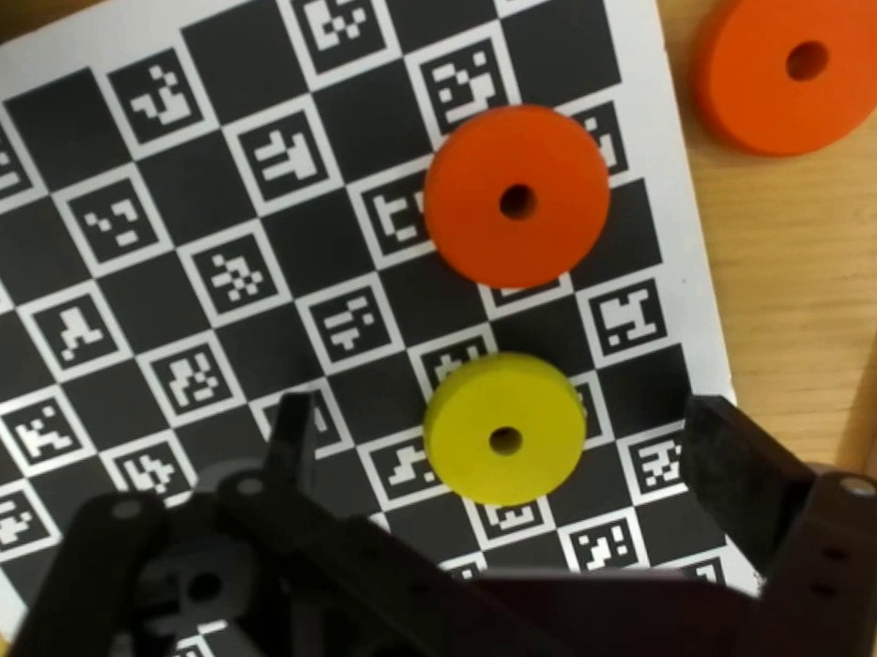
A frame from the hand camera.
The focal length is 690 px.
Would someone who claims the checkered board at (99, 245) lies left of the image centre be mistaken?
no
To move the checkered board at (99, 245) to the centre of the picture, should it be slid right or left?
right
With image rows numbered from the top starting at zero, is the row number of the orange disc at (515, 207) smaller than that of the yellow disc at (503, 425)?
yes
